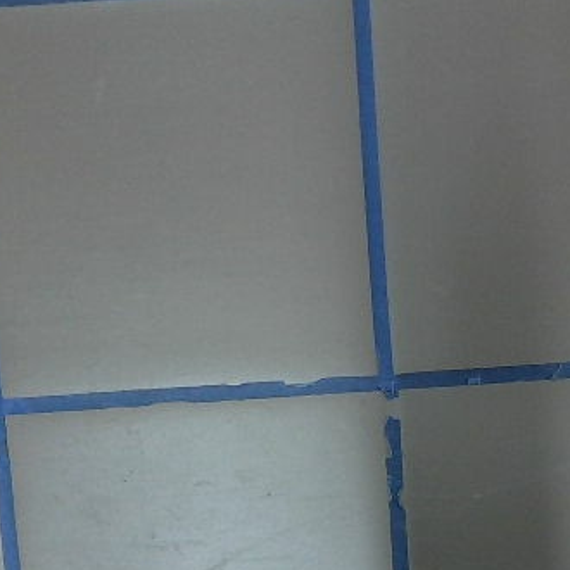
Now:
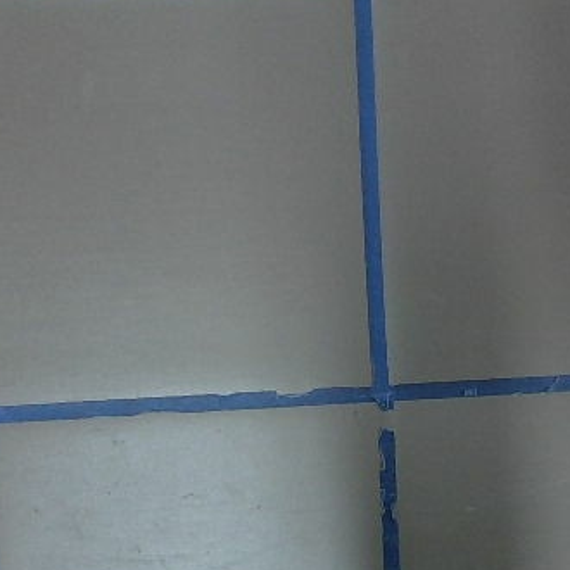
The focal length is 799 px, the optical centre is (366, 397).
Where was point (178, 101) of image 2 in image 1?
[187, 102]
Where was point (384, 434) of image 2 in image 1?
[390, 422]
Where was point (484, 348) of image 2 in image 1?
[488, 336]
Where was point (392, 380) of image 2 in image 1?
[396, 370]
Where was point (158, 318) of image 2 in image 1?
[170, 312]
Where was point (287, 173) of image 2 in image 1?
[292, 169]
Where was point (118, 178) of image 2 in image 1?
[130, 178]
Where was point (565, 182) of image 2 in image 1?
[565, 171]
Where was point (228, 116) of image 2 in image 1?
[235, 115]
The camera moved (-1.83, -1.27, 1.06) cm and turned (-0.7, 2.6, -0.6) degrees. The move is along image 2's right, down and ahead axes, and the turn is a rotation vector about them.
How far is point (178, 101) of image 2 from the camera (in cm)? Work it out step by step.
Same point in image 1: (187, 102)
Lens distortion: small
Corrected for the turn = (187, 102) rotated by (0.7, -2.6, 0.6) degrees = (151, 85)
Disparity in x = 151 − 178 = -27 px
Pixels from centre = 151 − 366 = -215 px
Depth = (focal length × move right − pixels from centre × move ahead) / disparity = (799 × (-1.83) − (-215) × 1.06) / (-27) = (-1462.17 − (-227.9)) / (-27) = -1234.27 / (-27) = 45.7 cm
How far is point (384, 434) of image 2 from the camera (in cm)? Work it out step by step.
Same point in image 1: (390, 422)
Lens distortion: small
Corrected for the turn = (390, 422) rotated by (0.7, -2.6, 0.6) degrees = (354, 412)
Disparity in x = 354 − 384 = -30 px
Pixels from centre = 354 − 366 = -12 px
Depth = (focal length × move right − pixels from centre × move ahead) / disparity = (799 × (-1.83) − (-12) × 1.06) / (-30) = (-1462.17 − (-12.72)) / (-30) = -1449.45 / (-30) = 48.3 cm
